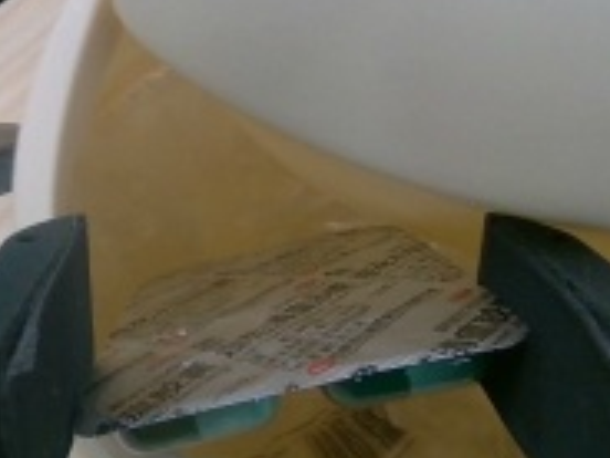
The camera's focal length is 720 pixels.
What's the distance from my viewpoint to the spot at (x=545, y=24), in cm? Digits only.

7.9

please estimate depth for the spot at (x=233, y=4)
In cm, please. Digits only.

8.8

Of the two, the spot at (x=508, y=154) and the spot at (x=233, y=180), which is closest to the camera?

spot at (x=508, y=154)

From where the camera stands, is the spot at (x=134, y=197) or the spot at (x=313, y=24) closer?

spot at (x=313, y=24)

